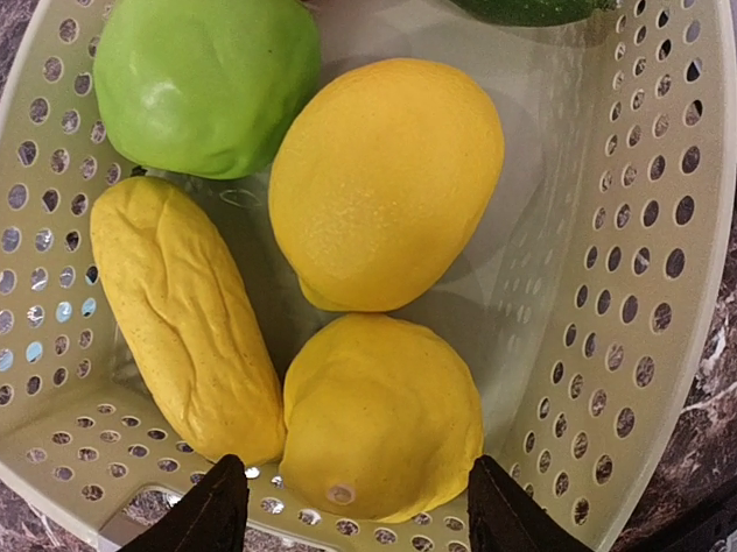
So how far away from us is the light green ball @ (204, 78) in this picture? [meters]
0.092 m.
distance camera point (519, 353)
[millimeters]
155 mm.
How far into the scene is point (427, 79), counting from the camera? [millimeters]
98 mm.
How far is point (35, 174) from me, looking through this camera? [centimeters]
10.0 cm.
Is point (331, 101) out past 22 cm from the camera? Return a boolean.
False
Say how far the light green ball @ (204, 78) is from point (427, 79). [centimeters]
6.0 cm.
